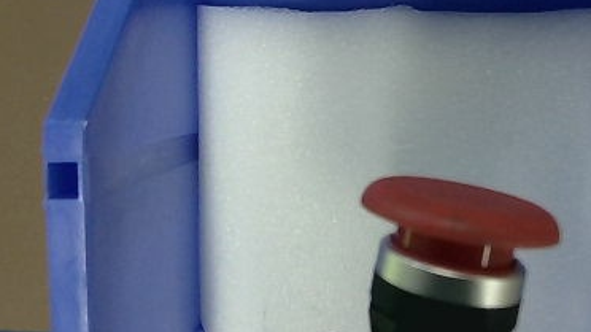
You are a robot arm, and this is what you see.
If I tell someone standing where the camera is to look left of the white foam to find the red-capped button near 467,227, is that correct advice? no
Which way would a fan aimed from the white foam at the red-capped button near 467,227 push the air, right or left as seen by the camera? right
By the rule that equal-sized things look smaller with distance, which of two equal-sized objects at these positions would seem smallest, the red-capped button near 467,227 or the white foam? the white foam
